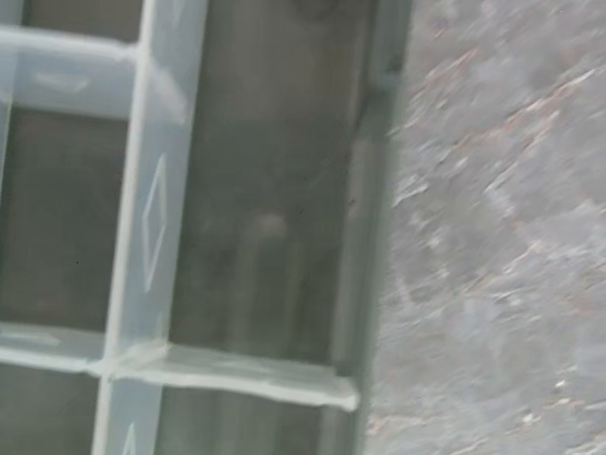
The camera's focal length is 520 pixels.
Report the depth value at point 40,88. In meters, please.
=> ~0.157 m
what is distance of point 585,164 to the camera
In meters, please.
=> ~0.185 m
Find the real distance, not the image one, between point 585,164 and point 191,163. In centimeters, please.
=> ~13.4 cm
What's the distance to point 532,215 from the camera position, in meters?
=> ~0.183 m
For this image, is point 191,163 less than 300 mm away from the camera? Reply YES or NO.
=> YES
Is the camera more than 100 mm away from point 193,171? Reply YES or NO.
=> YES
